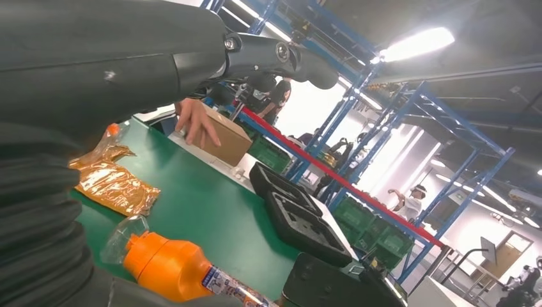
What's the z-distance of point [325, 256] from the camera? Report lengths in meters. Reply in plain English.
The camera sees point [325, 256] at a depth of 0.734 metres.
